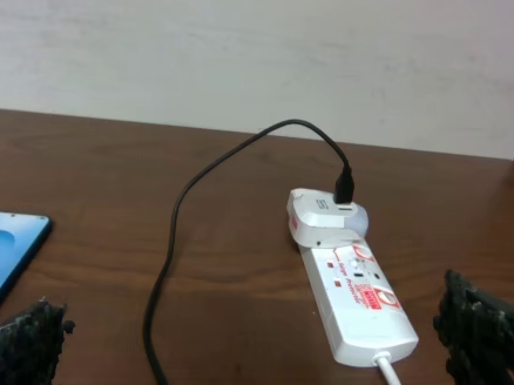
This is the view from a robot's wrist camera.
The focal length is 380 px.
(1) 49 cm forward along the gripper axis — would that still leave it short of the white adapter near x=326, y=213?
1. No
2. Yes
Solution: 1.
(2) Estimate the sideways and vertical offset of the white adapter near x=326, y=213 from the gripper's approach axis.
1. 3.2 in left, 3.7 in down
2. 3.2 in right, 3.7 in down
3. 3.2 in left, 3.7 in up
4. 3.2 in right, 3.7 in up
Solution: 2.
